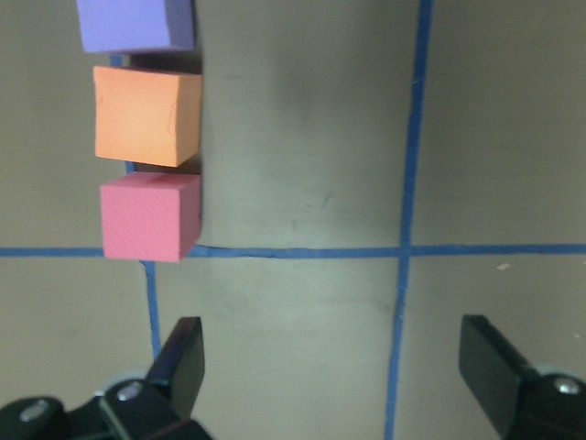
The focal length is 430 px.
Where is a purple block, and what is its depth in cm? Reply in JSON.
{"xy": [116, 27], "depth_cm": 27.4}
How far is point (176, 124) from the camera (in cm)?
30.2
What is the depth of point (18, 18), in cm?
33.2
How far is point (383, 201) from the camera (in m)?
0.37
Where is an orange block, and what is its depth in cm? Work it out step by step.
Pixel: (147, 110)
Edge pixels: (96, 112), (199, 121)
Size in the image = sqrt((199 - 96)**2 + (121 - 112)**2) = 103 px
Real size ~ 7.7 cm
Distance from the camera = focal length * real size / size in the image = 430 * 7.7 / 103 = 32.1 cm
